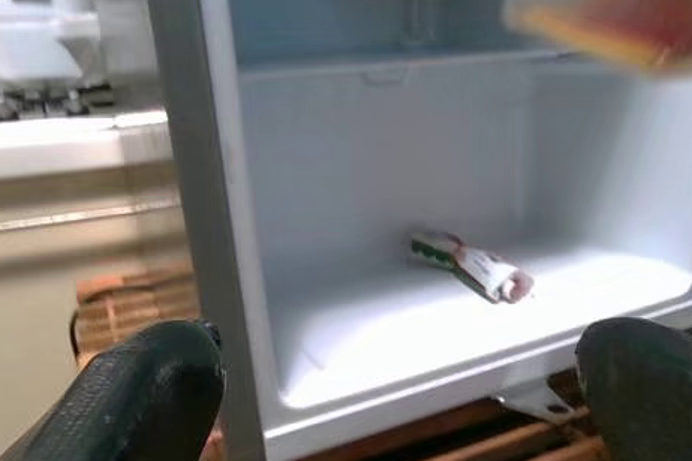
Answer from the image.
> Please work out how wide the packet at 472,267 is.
The packet at 472,267: about 3.1 cm.
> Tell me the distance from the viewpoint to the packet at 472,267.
Looks like 50.7 cm.
